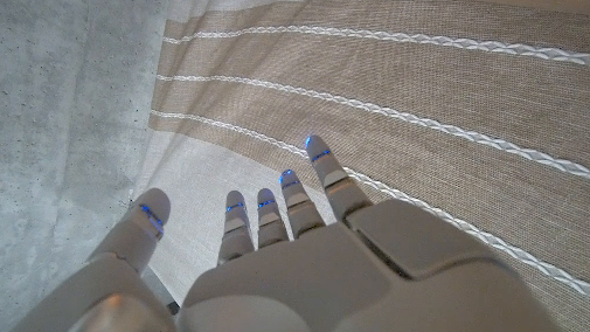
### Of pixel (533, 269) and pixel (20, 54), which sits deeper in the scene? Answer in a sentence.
Between pixel (533, 269) and pixel (20, 54), the greater distance from the camera belongs to pixel (20, 54).

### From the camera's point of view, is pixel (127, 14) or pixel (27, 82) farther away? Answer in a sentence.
Of pixel (27, 82) and pixel (127, 14), the more remote from the camera is pixel (127, 14).

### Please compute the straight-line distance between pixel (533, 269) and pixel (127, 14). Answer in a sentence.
Going straight from pixel (533, 269) to pixel (127, 14) covers 94 cm.

